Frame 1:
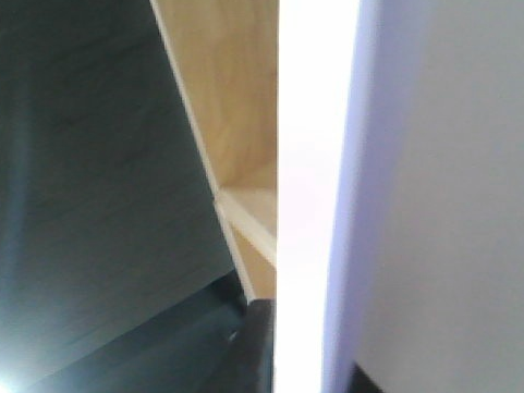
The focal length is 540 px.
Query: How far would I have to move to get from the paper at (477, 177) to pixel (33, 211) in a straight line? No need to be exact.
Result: 41 inches
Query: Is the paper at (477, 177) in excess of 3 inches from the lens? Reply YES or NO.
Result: YES
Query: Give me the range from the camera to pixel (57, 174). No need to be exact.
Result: 43 inches
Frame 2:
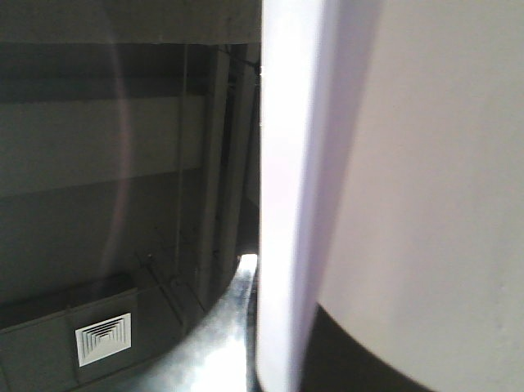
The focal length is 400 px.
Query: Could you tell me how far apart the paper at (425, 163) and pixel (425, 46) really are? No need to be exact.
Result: 3 inches
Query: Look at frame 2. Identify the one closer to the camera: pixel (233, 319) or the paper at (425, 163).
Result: pixel (233, 319)
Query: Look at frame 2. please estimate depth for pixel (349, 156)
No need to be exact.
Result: 11 inches
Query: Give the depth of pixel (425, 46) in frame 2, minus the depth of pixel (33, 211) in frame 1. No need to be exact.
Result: -34 inches
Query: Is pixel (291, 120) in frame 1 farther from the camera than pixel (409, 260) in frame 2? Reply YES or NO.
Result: NO
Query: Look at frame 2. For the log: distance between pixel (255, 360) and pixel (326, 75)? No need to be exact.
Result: 2 inches
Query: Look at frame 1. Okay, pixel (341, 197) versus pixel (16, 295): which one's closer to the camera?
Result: pixel (341, 197)
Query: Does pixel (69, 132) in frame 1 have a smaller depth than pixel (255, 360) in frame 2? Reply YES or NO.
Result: NO
